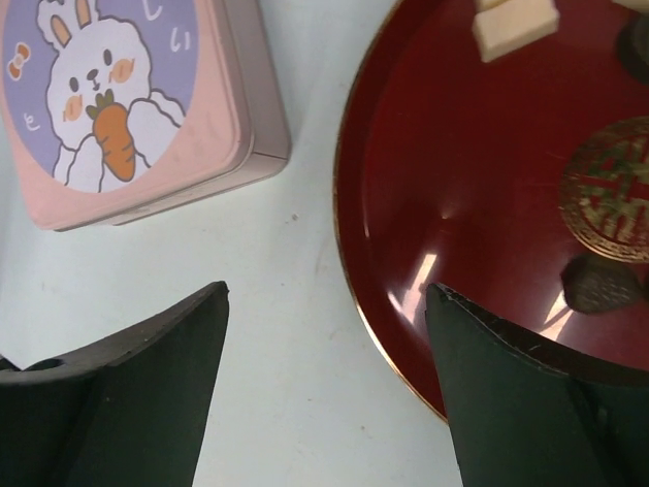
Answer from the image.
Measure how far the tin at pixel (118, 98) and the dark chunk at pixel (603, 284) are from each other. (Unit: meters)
0.277 m
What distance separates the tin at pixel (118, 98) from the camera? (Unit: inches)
9.3 in
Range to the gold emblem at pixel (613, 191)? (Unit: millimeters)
194 mm
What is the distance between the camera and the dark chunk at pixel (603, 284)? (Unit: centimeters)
18.6 cm
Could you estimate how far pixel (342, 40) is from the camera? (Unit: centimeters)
24.1 cm
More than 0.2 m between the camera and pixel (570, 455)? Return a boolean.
false
